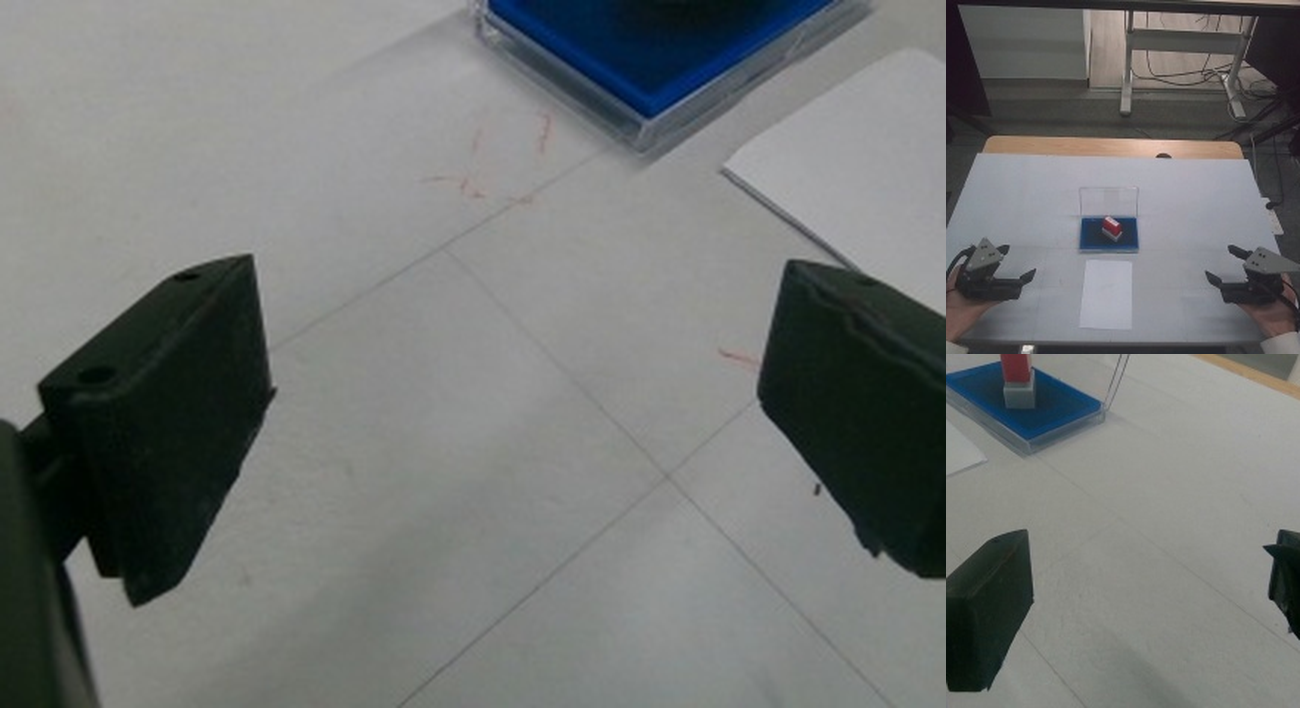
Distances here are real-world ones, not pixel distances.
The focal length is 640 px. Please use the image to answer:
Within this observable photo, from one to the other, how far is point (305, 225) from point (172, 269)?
4.1 cm

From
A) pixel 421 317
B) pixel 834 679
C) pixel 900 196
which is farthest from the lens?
pixel 900 196

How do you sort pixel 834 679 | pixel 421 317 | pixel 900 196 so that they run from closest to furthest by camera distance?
1. pixel 834 679
2. pixel 421 317
3. pixel 900 196

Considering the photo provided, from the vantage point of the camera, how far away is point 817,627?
0.460 ft

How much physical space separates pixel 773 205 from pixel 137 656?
0.210 m

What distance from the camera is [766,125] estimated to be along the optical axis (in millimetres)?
220

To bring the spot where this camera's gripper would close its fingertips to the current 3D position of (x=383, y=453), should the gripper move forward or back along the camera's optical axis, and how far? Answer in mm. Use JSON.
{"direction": "forward", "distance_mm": 53}

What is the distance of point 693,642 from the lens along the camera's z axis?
0.456ft

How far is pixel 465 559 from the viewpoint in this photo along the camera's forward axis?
0.485ft

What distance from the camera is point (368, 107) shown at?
22.5 centimetres

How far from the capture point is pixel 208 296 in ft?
0.289

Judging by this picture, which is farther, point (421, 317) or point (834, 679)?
point (421, 317)

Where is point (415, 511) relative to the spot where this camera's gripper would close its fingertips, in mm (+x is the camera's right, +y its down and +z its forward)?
(-19, 42, 46)

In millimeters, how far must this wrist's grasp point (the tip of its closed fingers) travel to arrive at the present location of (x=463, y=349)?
69

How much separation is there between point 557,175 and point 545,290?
46 mm

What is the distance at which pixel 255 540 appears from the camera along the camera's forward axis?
150mm

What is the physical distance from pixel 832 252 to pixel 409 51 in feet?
0.536

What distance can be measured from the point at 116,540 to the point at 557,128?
0.190 m

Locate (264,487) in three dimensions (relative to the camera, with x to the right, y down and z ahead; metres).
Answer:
(-0.051, 0.033, 0.156)

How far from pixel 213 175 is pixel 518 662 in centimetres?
17.2

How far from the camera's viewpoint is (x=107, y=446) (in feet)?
0.230

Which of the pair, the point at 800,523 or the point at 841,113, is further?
the point at 841,113

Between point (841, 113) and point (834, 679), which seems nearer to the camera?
point (834, 679)

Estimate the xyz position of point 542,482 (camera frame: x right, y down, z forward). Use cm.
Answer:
(1.7, 3.1, 15.7)

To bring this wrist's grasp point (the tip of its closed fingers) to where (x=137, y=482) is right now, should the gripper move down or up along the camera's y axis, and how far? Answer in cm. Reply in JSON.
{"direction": "down", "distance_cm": 1.9}

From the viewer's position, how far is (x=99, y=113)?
22.4 cm

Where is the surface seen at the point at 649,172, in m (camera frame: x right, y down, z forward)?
(0.057, -0.059, 0.209)
